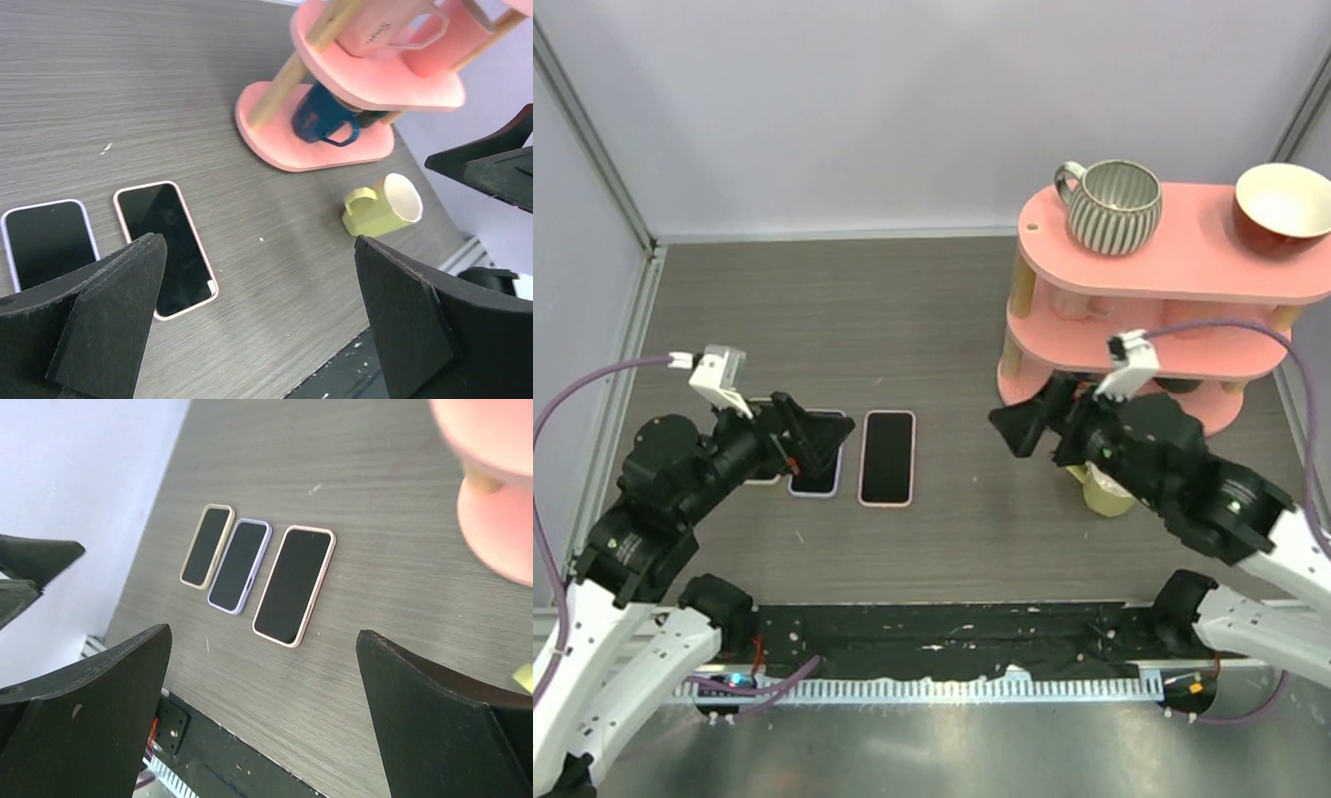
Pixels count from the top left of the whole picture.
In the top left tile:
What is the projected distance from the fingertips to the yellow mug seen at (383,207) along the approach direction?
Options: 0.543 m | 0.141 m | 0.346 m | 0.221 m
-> 0.221 m
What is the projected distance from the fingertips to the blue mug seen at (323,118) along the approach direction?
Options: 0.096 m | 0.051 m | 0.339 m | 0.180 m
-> 0.339 m
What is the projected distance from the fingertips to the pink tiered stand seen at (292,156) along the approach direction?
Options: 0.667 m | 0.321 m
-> 0.321 m
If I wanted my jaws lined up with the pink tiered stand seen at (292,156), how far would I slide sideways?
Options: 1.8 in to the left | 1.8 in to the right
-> 1.8 in to the right
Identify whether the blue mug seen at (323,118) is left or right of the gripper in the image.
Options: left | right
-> right
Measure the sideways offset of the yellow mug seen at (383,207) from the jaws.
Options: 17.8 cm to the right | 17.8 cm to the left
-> 17.8 cm to the right
